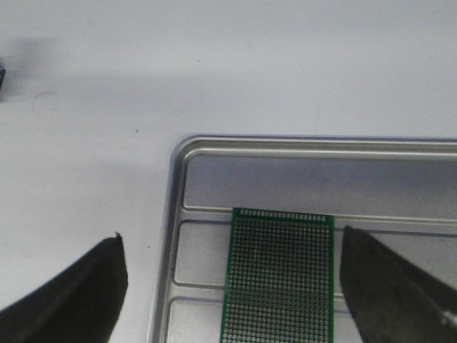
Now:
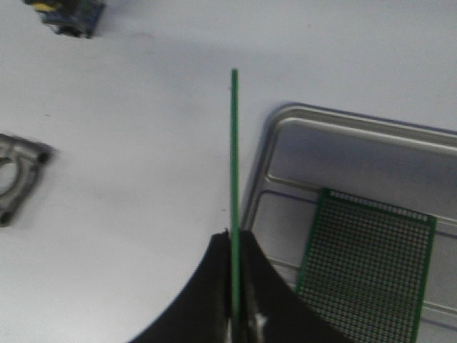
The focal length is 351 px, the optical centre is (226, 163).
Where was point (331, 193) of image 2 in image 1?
[241, 211]
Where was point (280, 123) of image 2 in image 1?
[187, 155]
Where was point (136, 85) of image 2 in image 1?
[45, 142]
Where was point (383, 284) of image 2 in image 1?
[298, 286]
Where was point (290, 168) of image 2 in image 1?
[202, 195]
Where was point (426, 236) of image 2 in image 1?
[327, 234]
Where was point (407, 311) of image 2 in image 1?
[321, 305]
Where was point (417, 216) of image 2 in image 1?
[316, 218]
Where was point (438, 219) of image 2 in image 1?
[335, 217]
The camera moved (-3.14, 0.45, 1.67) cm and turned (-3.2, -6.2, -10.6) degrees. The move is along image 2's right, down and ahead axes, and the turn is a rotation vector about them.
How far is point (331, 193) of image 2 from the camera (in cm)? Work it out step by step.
In image 1: (241, 211)
Lens distortion: small
Without the rotation = (241, 211) rotated by (3.2, 6.2, 10.6) degrees = (272, 197)
Disparity in x = 272 - 331 = -59 px
Pixels from centre = 272 - 226 = 46 px
Depth = (focal length × move right - pixels from centre × move ahead) / disparity = (351 × (-3.14) - 46 × 1.67) / (-59) = (-1102.14 - 76.82) / (-59) = -1178.96 / (-59) = 20.0 cm
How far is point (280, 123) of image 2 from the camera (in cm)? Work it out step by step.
In image 1: (187, 155)
Lens distortion: small
Without the rotation = (187, 155) rotated by (3.2, 6.2, 10.6) degrees = (229, 132)
Disparity in x = 229 - 280 = -51 px
Pixels from centre = 229 - 226 = 3 px
Depth = (focal length × move right - pixels from centre × move ahead) / disparity = (351 × (-3.14) - 3 × 1.67) / (-51) = (-1102.14 - 5.01) / (-51) = -1107.15 / (-51) = 21.7 cm
